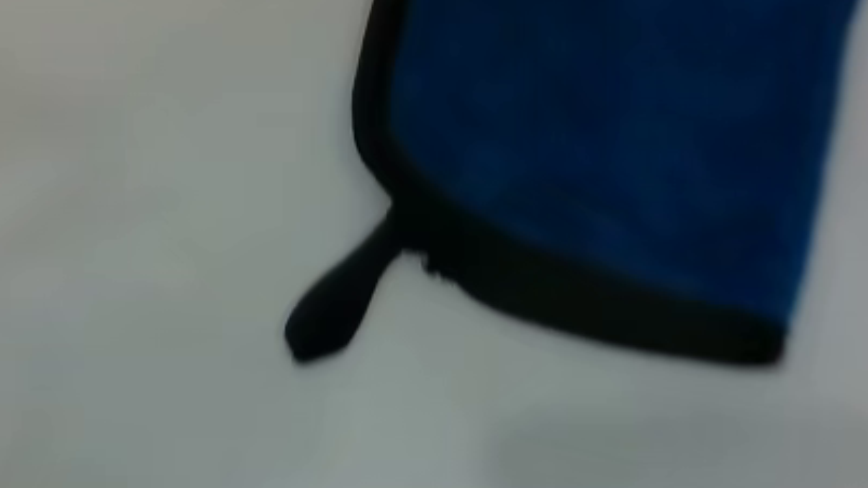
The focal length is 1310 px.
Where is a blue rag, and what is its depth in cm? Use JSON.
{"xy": [631, 100], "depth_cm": 31.8}
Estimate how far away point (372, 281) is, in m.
0.323
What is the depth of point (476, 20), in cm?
32.1
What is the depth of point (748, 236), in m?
0.314
